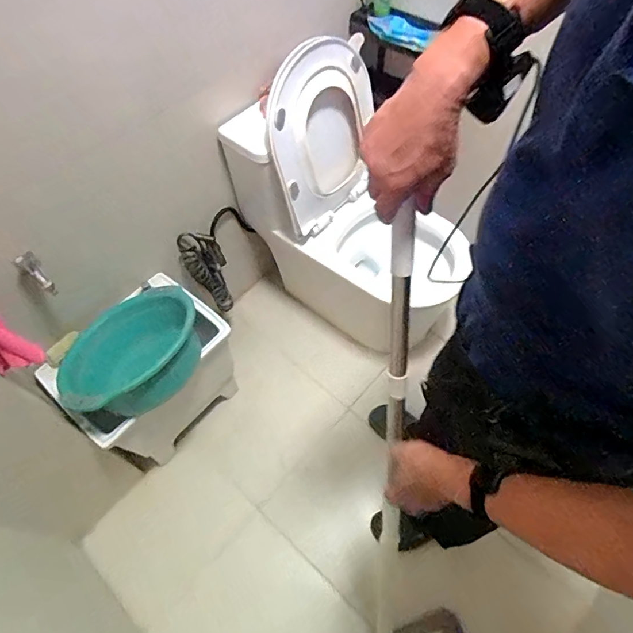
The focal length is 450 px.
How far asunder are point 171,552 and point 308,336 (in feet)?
2.45

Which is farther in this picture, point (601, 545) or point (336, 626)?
point (336, 626)

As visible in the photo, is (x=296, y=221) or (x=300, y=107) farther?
(x=296, y=221)

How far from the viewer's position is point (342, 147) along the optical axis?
117.8 centimetres

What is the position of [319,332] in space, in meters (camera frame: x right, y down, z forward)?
(0.012, 0.052, 1.516)

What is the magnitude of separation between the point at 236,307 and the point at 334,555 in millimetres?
807

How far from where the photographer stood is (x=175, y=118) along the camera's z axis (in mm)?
1009

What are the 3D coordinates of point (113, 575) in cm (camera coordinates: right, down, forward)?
(-54.7, 69.9, 122.0)

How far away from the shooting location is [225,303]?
148.6 centimetres

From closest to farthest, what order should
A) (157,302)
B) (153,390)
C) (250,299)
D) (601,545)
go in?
1. (601,545)
2. (153,390)
3. (157,302)
4. (250,299)

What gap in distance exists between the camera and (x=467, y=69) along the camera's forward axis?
38.5 cm

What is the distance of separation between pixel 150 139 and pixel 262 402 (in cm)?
83.9

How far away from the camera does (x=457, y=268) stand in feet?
4.03

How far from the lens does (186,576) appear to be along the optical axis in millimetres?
1252

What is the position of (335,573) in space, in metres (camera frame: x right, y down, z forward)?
(0.052, 0.708, 1.249)

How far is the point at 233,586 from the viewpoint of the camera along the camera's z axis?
1249 millimetres

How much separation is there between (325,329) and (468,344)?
97.2cm

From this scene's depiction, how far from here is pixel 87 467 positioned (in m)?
1.28

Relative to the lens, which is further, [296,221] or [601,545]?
[296,221]

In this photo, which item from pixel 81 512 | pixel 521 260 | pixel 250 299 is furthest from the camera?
pixel 250 299

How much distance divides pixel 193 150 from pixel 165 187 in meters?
0.12

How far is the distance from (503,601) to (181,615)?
83.7 cm

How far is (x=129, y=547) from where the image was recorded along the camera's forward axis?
1.25 metres
